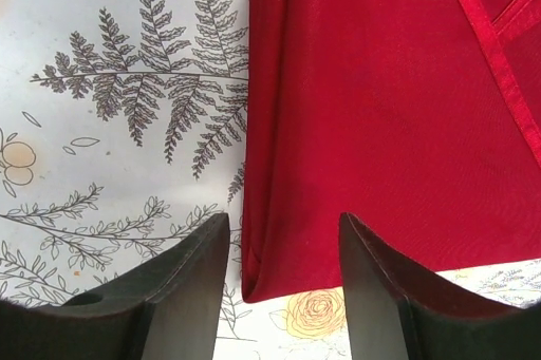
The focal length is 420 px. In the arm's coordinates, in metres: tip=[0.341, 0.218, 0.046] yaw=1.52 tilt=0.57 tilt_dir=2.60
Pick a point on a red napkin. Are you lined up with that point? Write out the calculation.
Red napkin: at (437, 86)
Where the gripper would land: (266, 195)
Offset right in the image ≈ 0.079 m
Offset up in the image ≈ 0.041 m
Image right, in the arm's axes = (cos(yaw), sin(yaw)) = (cos(1.52), sin(1.52)) = (0.051, 0.999)
Image up, in the arm's axes = (-sin(yaw), cos(yaw)) = (-0.999, 0.051)
Move = offset right × image right + offset up × image up = 0.079 × (0.051, 0.999) + 0.041 × (-0.999, 0.051) = (-0.037, 0.081) m
Goal = tip + move = (0.341, 0.218) + (-0.037, 0.081) = (0.304, 0.299) m
Length of the move = √((-0.037)² + 0.081²) = 0.089 m
Lined up (within 0.02 m)? 0.089 ≥ 0.02, so no
